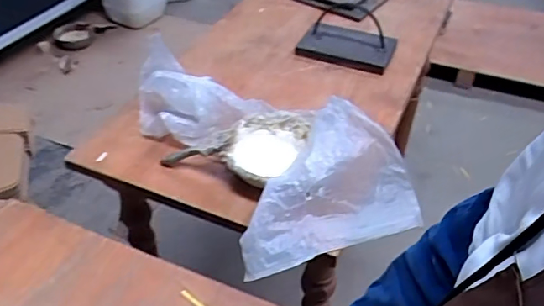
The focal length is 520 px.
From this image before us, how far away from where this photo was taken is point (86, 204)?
2.088m

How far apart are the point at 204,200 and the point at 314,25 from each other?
0.723 metres

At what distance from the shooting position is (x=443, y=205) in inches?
92.15

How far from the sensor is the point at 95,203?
82.41 inches

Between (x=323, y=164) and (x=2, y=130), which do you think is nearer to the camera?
(x=323, y=164)

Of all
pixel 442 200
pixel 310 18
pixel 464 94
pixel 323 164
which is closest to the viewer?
pixel 323 164

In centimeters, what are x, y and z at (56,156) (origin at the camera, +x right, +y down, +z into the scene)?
(-95.8, 1.7, 231.7)

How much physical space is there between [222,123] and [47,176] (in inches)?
56.93

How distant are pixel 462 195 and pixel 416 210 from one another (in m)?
1.540

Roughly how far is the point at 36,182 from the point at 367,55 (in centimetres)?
158.6

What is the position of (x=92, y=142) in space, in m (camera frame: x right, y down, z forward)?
(-0.384, -0.022, 1.117)

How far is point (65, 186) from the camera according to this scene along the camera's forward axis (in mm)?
2215

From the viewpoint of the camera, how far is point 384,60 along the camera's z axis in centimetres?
140.3

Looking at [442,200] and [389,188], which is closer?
[389,188]

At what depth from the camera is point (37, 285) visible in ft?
2.796

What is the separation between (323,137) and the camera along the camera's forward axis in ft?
3.195

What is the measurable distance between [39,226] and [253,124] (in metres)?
0.452

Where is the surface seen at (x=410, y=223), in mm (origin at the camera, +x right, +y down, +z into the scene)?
(262, 133, 989)

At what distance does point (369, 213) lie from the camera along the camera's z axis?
980 mm

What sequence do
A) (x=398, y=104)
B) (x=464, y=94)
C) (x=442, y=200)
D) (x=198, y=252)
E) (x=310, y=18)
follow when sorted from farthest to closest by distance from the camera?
(x=464, y=94), (x=442, y=200), (x=310, y=18), (x=198, y=252), (x=398, y=104)

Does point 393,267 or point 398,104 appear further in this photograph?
point 398,104

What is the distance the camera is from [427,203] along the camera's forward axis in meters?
2.336

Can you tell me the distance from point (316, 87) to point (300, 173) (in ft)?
1.475
